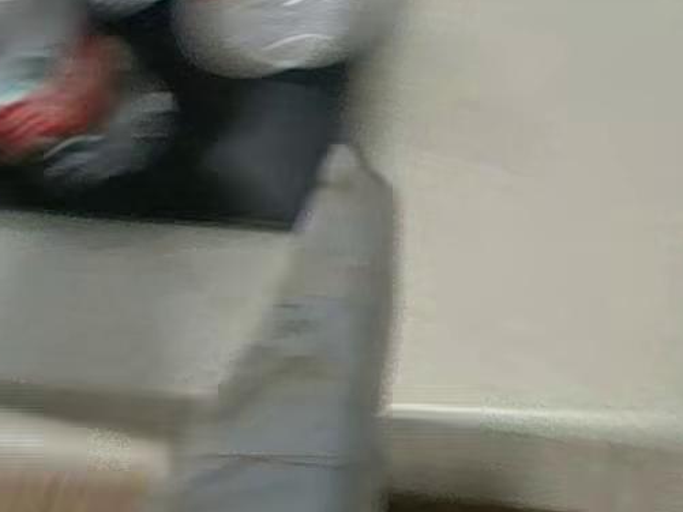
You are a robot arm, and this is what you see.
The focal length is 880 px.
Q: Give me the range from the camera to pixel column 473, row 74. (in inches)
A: 19
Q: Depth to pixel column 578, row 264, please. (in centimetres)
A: 44
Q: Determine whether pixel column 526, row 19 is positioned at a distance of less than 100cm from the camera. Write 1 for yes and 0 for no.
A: 1
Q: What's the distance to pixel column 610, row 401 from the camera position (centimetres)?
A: 42
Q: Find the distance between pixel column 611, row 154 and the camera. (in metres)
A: 0.45
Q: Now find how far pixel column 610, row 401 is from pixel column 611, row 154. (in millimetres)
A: 131
